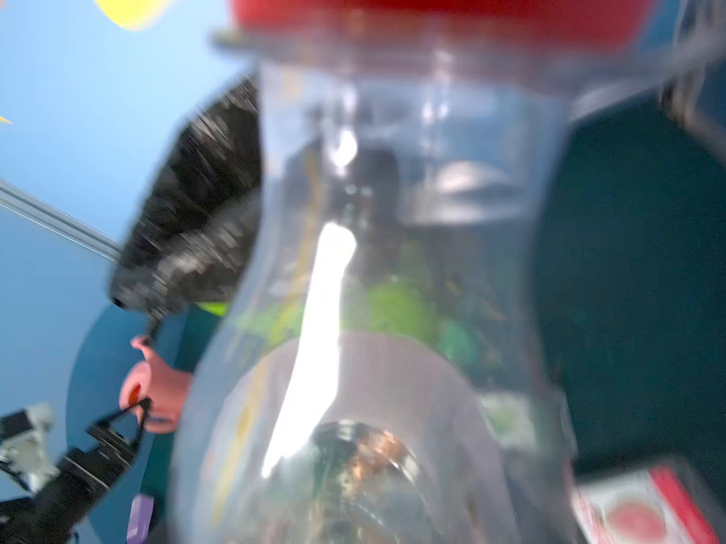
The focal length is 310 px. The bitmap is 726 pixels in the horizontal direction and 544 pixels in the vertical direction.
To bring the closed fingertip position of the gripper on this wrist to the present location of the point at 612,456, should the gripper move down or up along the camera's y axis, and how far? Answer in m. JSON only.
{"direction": "down", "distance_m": 0.146}

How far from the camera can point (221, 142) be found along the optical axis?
1.424 ft

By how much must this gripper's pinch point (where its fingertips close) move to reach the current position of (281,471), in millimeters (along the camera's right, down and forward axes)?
(-57, 102, 150)

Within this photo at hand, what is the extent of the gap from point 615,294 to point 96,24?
784 millimetres

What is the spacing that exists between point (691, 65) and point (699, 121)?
8.1 centimetres

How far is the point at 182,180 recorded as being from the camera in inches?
15.12

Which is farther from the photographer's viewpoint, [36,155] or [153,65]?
[36,155]

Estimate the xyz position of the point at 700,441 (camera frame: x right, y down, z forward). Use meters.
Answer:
(0.344, 0.163, 0.352)

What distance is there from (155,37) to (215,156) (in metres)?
0.173

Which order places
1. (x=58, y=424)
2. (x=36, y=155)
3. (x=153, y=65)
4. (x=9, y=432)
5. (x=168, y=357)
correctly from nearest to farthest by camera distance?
(x=9, y=432), (x=153, y=65), (x=36, y=155), (x=58, y=424), (x=168, y=357)

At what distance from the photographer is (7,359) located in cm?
54.8

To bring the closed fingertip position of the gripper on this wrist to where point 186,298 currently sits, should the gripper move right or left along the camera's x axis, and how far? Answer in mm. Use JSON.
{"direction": "left", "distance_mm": 211}

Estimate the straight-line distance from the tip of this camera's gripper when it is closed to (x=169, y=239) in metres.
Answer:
0.359

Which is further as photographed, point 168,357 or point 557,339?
point 168,357

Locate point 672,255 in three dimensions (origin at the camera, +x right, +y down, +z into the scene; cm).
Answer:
(39.8, -2.2, 42.4)

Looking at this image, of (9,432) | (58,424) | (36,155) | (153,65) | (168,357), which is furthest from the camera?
(168,357)

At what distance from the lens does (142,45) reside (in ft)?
1.323

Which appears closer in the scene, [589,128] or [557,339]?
[557,339]

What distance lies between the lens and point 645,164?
0.485m

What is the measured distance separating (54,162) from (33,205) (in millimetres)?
141

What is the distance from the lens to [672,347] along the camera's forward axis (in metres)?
0.388

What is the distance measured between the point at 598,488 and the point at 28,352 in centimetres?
93.8

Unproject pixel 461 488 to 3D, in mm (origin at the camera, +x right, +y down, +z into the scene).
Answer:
(21, 43, 70)

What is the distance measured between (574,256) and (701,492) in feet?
0.860

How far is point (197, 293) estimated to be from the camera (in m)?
0.365

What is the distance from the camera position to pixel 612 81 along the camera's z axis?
484 millimetres

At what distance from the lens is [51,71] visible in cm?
41.5
